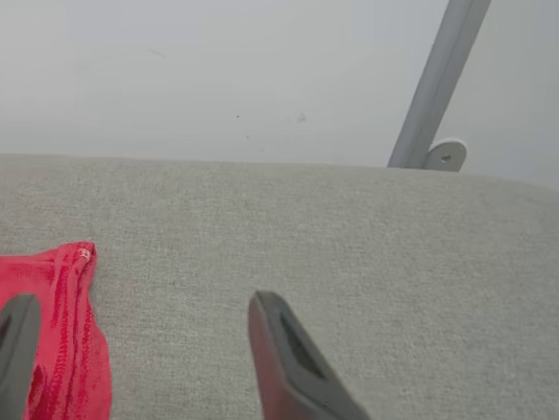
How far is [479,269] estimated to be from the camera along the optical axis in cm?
36.5

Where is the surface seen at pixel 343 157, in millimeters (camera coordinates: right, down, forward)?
(67, -58, 612)

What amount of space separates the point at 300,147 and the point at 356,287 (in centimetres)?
29.3

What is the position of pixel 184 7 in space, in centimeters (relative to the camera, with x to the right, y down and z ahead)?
(-8.6, -18.8, 47.7)

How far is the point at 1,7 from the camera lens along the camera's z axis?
43.9 cm

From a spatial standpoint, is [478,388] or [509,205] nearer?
[478,388]

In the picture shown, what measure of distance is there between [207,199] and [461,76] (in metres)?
0.410

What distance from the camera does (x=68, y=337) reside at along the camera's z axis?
0.238 metres

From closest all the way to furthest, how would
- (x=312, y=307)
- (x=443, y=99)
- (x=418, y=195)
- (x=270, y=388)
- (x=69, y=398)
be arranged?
(x=270, y=388) < (x=69, y=398) < (x=312, y=307) < (x=418, y=195) < (x=443, y=99)

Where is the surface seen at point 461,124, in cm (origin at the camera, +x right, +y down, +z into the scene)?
(21.1, -10.2, 70.4)

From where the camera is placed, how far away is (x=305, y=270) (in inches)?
12.93

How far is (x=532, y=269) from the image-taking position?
0.379 m

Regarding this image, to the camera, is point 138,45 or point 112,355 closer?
point 112,355

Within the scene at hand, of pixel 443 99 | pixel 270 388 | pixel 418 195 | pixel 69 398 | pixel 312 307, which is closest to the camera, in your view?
pixel 270 388

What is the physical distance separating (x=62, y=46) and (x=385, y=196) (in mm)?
325

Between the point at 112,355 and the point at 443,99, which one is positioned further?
the point at 443,99

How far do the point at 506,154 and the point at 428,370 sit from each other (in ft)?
1.692

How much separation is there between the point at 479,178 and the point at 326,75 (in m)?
0.175

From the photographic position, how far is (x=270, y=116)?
56.6cm

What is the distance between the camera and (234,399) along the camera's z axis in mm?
251

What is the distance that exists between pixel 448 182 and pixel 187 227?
216 millimetres

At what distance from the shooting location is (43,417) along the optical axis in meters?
0.210

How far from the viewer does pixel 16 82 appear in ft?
1.592
